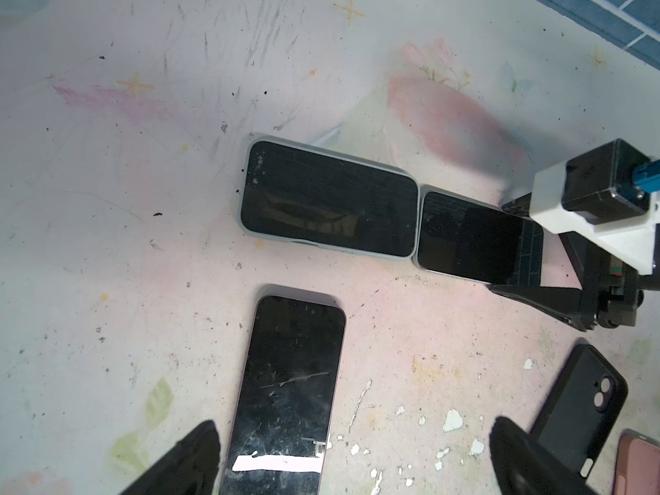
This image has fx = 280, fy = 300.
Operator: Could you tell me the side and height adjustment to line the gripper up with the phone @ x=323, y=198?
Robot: left 2.2 centimetres and up 3.4 centimetres
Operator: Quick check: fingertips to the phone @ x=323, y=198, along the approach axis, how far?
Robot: 17.1 centimetres
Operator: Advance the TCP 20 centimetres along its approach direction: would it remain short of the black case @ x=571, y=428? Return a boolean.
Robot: false
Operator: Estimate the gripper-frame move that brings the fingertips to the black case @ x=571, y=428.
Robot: right 22.9 centimetres, down 17.8 centimetres and forward 12.4 centimetres
